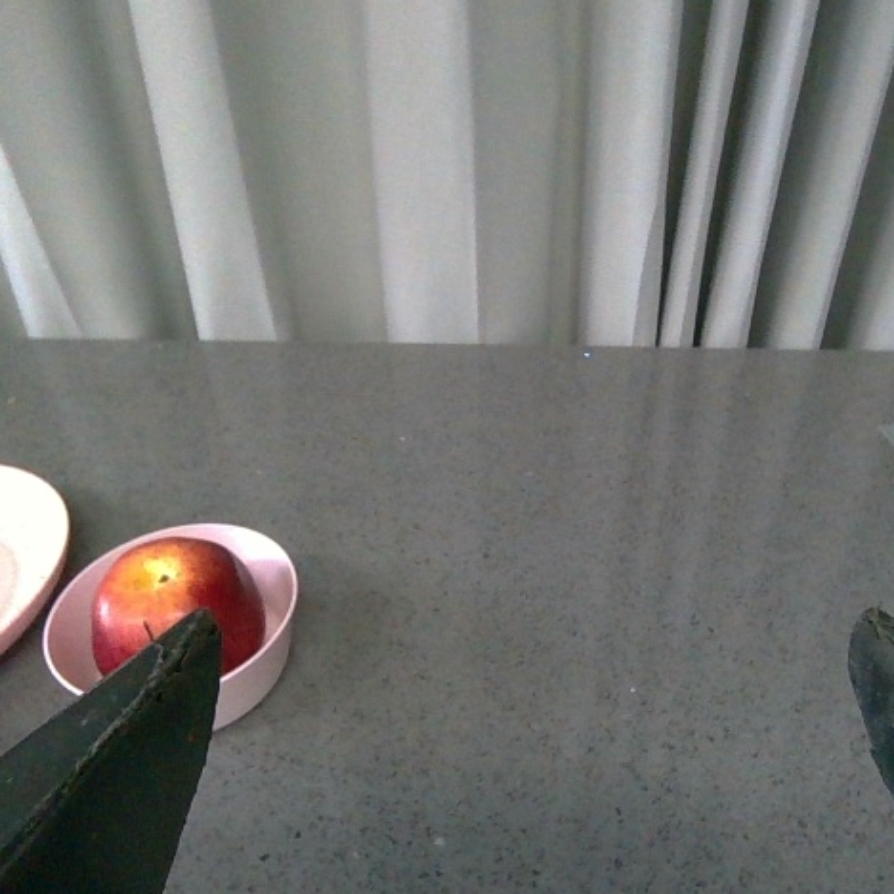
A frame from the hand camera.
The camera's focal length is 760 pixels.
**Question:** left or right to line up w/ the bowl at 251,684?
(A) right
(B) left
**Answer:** (B)

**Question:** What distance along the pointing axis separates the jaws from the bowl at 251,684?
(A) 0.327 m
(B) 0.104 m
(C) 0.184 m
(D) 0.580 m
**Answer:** (C)

